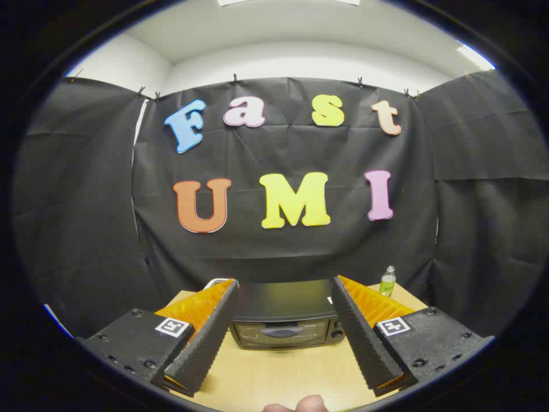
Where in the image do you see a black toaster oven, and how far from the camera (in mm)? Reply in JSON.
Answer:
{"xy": [286, 317], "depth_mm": 391}

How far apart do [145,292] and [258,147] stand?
3.556 ft

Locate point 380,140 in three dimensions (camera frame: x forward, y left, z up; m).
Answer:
(0.896, -0.617, 0.452)

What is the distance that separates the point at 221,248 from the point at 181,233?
22.6 centimetres

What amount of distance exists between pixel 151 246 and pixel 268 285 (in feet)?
2.214

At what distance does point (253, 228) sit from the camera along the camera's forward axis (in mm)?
888

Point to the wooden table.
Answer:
(281,372)

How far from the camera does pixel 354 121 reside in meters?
0.898

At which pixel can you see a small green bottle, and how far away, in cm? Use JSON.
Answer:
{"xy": [388, 280], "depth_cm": 57.0}

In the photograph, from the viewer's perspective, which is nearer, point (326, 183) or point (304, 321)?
point (304, 321)

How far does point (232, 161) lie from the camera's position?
0.892 metres

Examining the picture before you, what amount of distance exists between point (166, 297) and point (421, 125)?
2.084 meters

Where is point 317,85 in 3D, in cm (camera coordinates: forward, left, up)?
(88.6, -24.8, 86.7)

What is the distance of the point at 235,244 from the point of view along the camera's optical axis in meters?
0.876

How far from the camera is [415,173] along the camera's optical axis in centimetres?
87.8

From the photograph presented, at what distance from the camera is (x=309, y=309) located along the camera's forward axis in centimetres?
42.9

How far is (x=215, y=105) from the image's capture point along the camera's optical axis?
2.907ft

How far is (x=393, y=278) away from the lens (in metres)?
0.568

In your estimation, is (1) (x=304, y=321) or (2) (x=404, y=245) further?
(2) (x=404, y=245)
